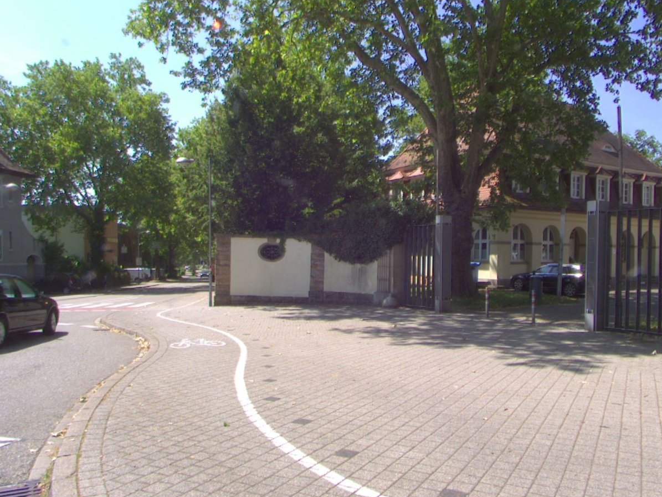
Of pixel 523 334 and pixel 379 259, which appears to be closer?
pixel 523 334

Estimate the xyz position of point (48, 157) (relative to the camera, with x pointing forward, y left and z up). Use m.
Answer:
(43.44, 22.22, 6.86)

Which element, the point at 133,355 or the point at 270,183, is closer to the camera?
the point at 133,355

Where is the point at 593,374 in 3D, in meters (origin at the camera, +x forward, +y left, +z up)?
(7.52, -3.68, -1.69)

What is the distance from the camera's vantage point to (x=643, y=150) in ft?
156

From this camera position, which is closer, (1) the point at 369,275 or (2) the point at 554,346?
(2) the point at 554,346

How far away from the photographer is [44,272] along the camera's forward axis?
144 feet

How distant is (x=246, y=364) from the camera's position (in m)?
8.28

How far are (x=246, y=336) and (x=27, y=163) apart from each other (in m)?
43.0

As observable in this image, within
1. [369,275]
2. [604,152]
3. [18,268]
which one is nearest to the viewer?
[369,275]

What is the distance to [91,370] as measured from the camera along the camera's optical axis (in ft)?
27.1

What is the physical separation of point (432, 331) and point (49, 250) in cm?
3987

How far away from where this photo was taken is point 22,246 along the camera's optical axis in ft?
136

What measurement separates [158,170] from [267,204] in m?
24.5

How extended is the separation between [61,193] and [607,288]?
43857 millimetres

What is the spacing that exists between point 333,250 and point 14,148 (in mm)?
38604

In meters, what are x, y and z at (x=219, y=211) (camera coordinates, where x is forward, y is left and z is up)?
(24.76, 5.03, 1.60)

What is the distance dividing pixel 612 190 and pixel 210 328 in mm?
29708

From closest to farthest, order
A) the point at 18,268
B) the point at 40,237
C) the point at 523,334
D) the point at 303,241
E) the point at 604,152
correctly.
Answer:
the point at 523,334, the point at 303,241, the point at 604,152, the point at 18,268, the point at 40,237

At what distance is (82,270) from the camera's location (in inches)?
1820

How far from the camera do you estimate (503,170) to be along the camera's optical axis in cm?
2451

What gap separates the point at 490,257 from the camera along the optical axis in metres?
28.6

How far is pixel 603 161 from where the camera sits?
113 feet
